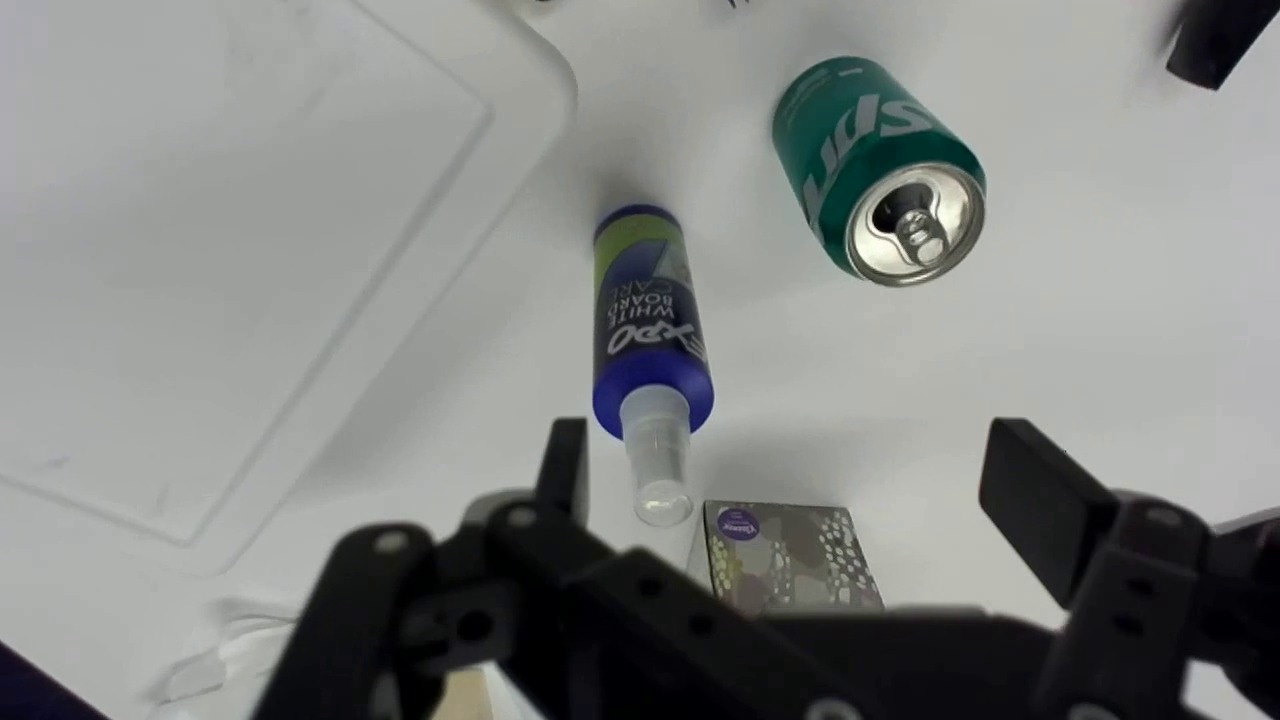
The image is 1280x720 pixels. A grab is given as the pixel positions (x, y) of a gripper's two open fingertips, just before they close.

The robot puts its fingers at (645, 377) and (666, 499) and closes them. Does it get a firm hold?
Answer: Yes

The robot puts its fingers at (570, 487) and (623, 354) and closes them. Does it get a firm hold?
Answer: No

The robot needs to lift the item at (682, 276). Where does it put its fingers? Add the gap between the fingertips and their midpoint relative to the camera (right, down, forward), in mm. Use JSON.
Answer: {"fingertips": [[594, 436], [716, 422]], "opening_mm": 47, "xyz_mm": [3, 25, 279]}

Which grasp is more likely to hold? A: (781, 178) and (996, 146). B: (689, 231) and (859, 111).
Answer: A

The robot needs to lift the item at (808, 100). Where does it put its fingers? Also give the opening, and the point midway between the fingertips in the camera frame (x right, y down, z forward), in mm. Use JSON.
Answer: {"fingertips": [[797, 253], [979, 115]], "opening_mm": 86, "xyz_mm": [96, -71, 297]}

